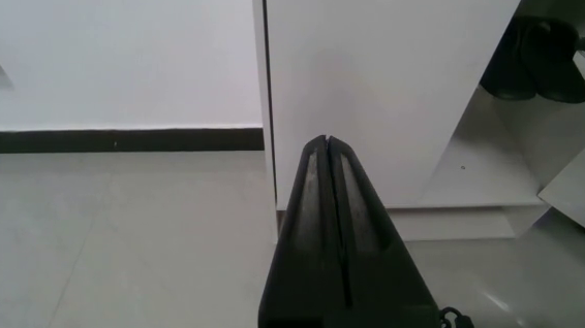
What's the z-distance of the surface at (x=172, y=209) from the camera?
It's about 611 millimetres away.
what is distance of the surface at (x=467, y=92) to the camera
338 millimetres from the camera.
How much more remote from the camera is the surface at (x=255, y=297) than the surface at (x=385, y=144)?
131 millimetres farther.
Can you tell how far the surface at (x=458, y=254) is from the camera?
Close to 583 millimetres.
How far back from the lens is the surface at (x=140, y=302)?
Roughly 518 millimetres.
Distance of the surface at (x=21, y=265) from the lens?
551 millimetres or so.
